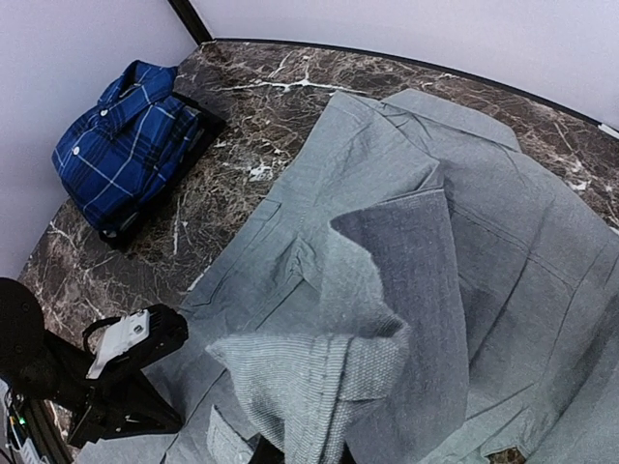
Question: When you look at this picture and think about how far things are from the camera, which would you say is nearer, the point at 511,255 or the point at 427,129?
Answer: the point at 511,255

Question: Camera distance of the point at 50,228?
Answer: 524 millimetres

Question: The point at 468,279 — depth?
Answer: 258 millimetres

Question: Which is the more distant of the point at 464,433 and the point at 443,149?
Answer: the point at 443,149

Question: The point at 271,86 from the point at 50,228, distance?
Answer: 498 millimetres

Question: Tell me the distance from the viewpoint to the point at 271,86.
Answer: 467 millimetres

